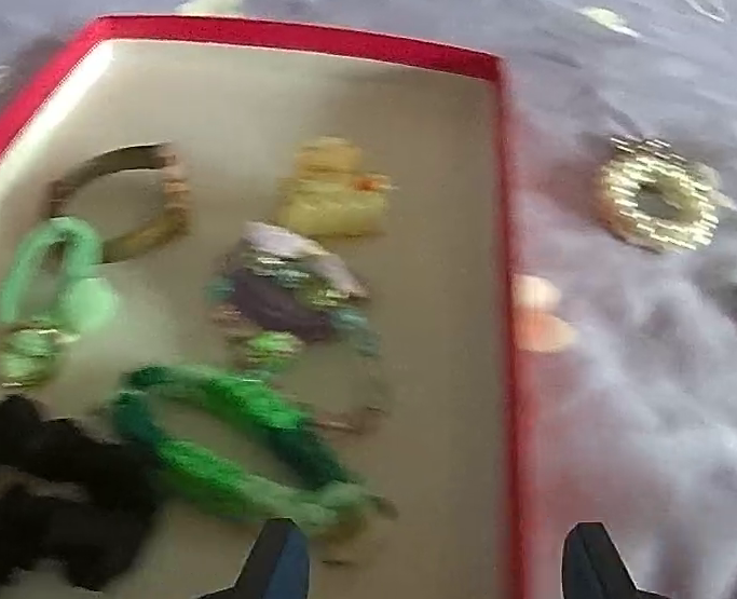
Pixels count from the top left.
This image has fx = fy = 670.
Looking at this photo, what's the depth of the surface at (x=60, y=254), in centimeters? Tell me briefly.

Depth: 21.6 centimeters.

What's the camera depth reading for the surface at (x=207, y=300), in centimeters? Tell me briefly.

22.4 centimeters or so.

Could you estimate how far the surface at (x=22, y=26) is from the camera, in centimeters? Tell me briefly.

I'd estimate 32.1 centimeters.

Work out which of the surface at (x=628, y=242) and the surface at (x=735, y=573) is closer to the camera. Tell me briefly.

The surface at (x=735, y=573) is closer.

